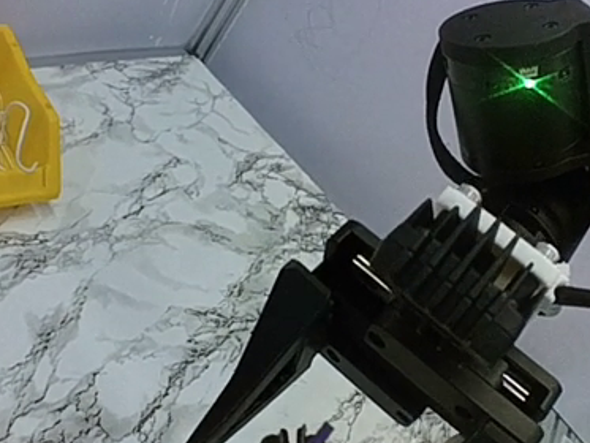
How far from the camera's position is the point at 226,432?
0.18 metres

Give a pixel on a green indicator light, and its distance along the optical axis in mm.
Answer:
[527, 81], 172 mm

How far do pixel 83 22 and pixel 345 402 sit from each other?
1.721ft

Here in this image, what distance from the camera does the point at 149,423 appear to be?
0.37 metres

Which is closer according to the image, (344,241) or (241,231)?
(344,241)

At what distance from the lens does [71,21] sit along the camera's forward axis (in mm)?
571

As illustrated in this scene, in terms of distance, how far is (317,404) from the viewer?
0.46m

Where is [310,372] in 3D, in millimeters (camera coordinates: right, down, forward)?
(15, 140, 484)

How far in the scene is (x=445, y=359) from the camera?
0.17 m

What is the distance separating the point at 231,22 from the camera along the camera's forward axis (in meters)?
0.77

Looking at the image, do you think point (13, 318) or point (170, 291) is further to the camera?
point (170, 291)

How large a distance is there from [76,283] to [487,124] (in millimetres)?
344

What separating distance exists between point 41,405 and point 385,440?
30.7 cm

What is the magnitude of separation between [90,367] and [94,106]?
311mm

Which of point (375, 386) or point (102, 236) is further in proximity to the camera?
point (102, 236)

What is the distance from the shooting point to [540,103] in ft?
0.58

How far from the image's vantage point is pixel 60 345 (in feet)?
1.20

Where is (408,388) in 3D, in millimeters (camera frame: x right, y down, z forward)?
(45, 67, 203)
